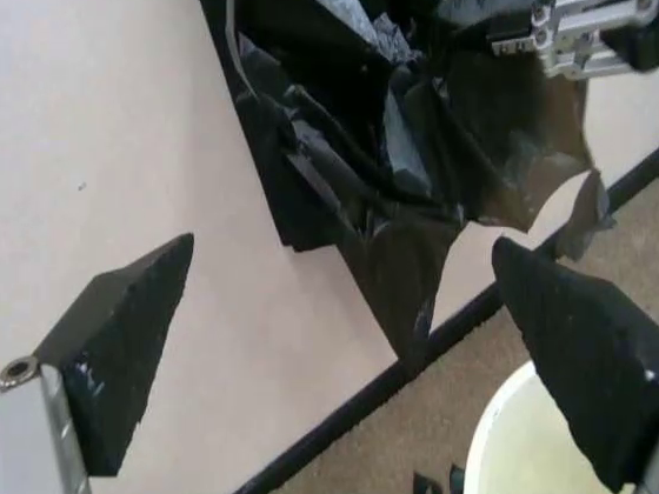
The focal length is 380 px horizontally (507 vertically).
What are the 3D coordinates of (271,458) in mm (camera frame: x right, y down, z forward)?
(-94, 258, 613)

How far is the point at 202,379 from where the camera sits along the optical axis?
485 millimetres

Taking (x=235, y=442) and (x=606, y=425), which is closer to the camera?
(x=606, y=425)

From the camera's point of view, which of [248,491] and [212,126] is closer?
[212,126]

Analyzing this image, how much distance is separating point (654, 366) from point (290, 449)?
61.4 cm

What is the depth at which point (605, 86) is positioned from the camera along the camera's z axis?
2.013 feet

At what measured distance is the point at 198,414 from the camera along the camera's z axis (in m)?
0.504

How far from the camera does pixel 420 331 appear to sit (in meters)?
0.430

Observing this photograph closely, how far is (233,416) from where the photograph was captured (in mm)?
536

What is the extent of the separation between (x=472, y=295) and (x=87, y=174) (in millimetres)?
602

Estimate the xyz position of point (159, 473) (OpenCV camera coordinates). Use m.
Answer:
(-0.237, 0.238, 0.515)

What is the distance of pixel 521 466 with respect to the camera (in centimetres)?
39.1

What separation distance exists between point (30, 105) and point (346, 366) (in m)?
0.474

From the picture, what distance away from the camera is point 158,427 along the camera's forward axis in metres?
0.482

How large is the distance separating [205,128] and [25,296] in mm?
211

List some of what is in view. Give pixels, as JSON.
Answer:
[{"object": "dark baseboard", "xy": [406, 374]}, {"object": "garbage bag", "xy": [383, 140]}]

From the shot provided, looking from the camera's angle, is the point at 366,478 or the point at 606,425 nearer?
the point at 606,425

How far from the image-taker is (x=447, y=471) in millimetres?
596
